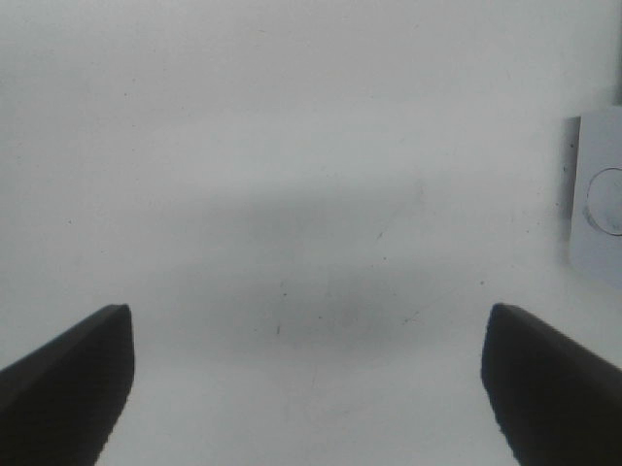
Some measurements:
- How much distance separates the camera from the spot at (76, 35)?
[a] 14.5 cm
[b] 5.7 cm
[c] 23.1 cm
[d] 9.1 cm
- [c]
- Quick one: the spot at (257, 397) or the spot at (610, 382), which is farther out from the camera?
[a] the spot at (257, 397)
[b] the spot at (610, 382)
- [a]
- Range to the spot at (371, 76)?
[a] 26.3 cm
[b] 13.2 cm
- [a]
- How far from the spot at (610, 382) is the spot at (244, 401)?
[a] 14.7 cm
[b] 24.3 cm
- [b]
